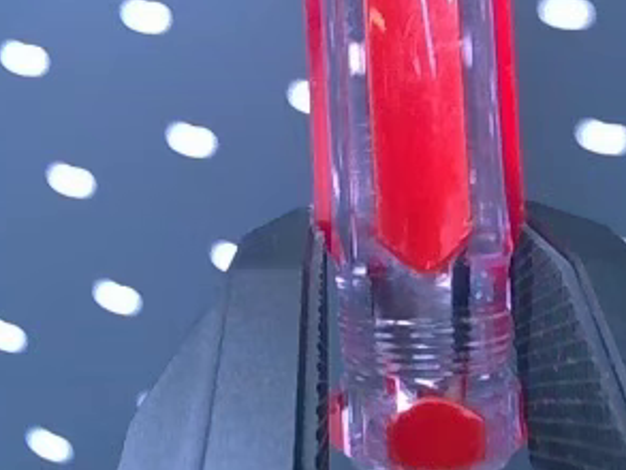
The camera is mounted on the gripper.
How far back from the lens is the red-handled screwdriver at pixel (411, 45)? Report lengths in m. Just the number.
0.088

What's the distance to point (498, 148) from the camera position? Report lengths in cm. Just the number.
9.1

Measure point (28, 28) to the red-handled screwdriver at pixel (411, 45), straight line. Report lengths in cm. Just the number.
10.3

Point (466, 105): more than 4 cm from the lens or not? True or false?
True

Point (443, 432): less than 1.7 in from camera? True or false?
False

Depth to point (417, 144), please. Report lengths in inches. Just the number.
3.5

